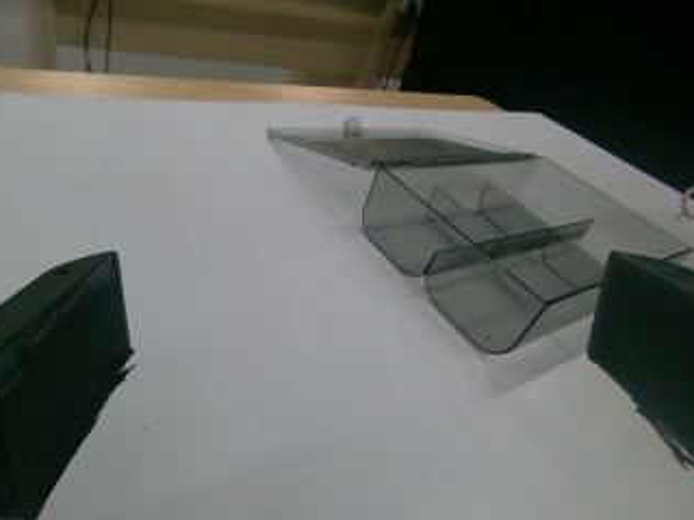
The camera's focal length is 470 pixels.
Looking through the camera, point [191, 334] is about 19.4 centimeters away.
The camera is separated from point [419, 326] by 24.6 centimeters.
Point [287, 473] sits 16.1 centimeters from the camera.
